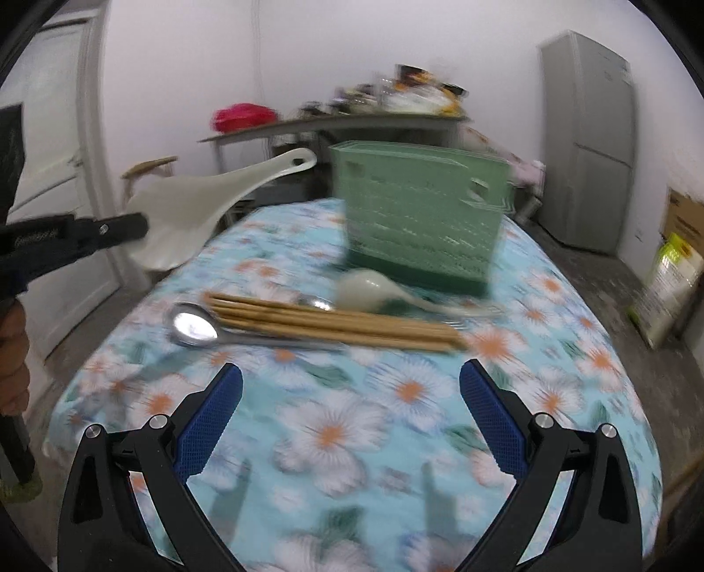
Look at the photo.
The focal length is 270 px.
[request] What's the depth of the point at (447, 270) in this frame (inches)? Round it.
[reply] 11 inches
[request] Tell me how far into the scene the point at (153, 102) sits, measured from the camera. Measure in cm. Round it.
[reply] 101 centimeters
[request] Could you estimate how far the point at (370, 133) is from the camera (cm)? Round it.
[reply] 171 centimeters
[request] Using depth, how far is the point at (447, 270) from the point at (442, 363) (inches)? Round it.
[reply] 4 inches
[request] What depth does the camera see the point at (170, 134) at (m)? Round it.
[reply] 1.23 meters
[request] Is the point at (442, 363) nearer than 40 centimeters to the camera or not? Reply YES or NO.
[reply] YES
